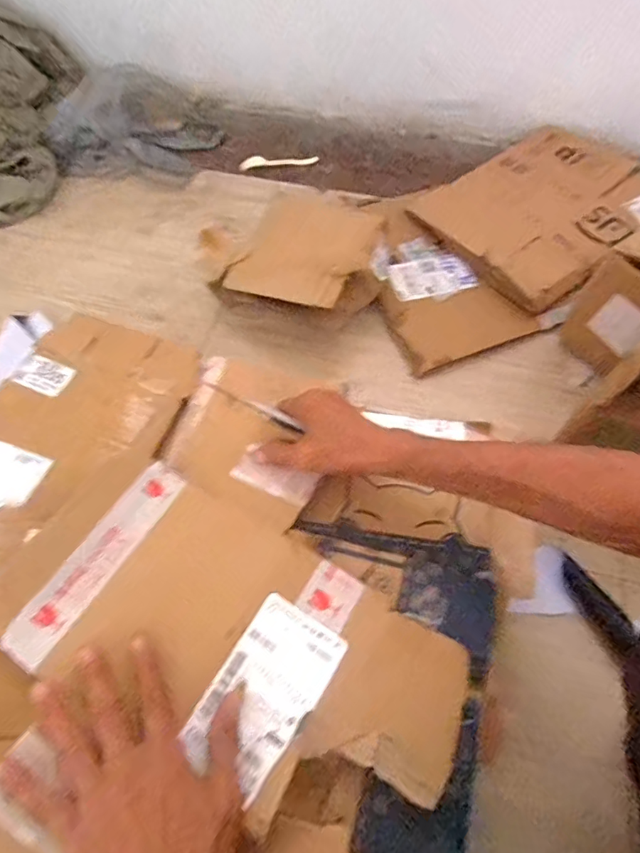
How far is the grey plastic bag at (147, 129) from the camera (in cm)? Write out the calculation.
Opposite edges: (47, 130), (226, 137)
Physical size across the line of sight ≈ 34.5 cm
Size in pixels = √((226 - 47)² + (137 - 130)²) = 179 px
Focal length ≈ 480 px
Distance from the camera = focal length × physical size / size in pixels = 480 × 34.5 / 179 = 92.5 cm
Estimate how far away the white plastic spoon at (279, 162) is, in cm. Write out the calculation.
Opposite edges: (239, 164), (319, 158)
Physical size across the line of sight ≈ 15.5 cm
Size in pixels = √((319 - 239)² + (164 - 158)²) = 80 px
Distance from the camera = focal length × physical size / size in pixels = 480 × 15.5 / 80 = 93.0 cm
